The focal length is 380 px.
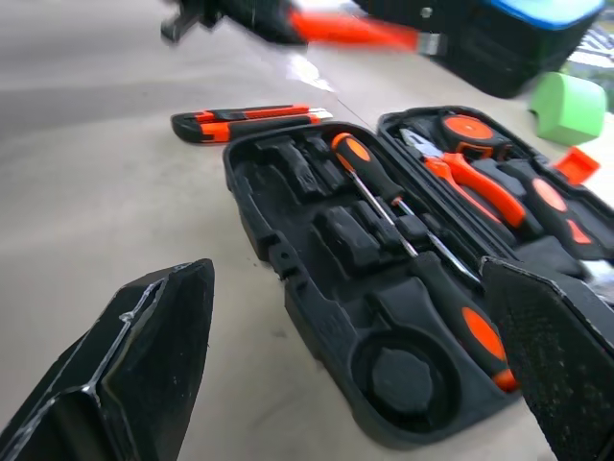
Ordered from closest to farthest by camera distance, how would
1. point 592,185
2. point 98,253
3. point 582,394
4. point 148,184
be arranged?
1. point 582,394
2. point 98,253
3. point 148,184
4. point 592,185

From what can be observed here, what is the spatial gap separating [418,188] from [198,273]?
0.238 m

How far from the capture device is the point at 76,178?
0.280m

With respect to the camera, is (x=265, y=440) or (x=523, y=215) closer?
(x=265, y=440)

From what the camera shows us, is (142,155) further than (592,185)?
No

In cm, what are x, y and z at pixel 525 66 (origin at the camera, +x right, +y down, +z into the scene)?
(26.4, -19.7, 44.6)

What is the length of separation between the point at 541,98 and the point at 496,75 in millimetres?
59

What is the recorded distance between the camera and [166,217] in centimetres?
26.9

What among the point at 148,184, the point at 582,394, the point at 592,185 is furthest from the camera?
the point at 592,185

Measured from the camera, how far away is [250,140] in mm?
298

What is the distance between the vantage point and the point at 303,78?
0.436m

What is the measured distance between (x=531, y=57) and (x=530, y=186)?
0.726 ft

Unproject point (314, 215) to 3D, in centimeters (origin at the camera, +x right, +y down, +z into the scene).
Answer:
(0.9, -1.3, 28.1)

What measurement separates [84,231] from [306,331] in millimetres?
160

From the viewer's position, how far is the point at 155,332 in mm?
66

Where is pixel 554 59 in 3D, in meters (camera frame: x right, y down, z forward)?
(0.307, -0.212, 0.460)

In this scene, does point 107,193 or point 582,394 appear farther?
point 107,193

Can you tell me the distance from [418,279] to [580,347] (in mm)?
177

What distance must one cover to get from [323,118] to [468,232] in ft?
0.609

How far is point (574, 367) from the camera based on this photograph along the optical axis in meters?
0.065

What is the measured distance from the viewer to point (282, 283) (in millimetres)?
247

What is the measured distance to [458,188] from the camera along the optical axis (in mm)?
297

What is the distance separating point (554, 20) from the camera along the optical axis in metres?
0.419
